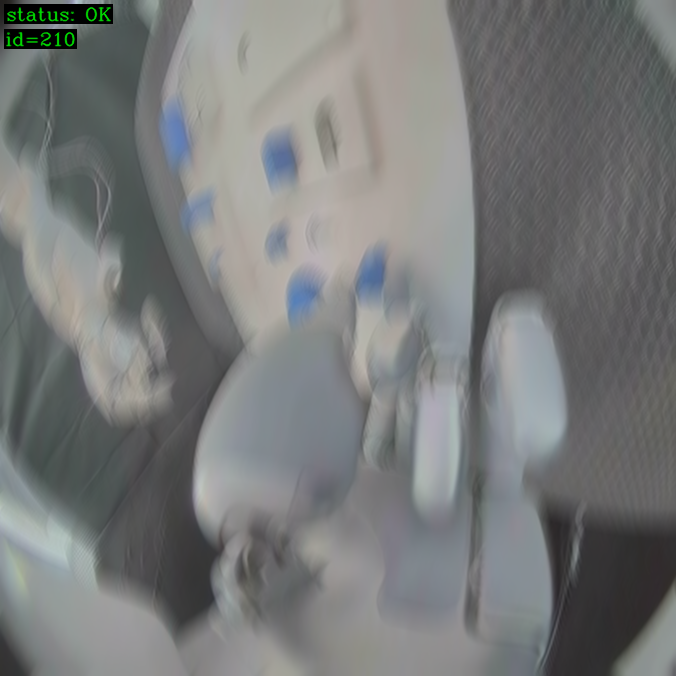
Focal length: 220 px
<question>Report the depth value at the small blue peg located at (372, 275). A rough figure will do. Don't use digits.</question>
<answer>Thirteen centimetres.</answer>
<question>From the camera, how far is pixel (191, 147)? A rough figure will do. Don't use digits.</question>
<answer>Twenty-one centimetres.</answer>
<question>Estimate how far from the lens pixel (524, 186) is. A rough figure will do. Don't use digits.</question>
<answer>Seven centimetres.</answer>
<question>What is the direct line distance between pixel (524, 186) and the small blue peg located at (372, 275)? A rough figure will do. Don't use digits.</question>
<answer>Nine centimetres.</answer>
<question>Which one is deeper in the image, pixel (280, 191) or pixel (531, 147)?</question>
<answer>Pixel (280, 191).</answer>
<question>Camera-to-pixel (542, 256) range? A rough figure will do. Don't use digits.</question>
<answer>Eight centimetres.</answer>
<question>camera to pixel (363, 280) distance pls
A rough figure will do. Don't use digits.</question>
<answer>Thirteen centimetres.</answer>
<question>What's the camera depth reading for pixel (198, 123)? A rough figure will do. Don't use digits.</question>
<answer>Fifteen centimetres.</answer>
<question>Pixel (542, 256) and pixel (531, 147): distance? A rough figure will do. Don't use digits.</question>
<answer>Four centimetres.</answer>
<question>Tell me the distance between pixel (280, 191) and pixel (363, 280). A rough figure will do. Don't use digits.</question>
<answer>Nine centimetres.</answer>
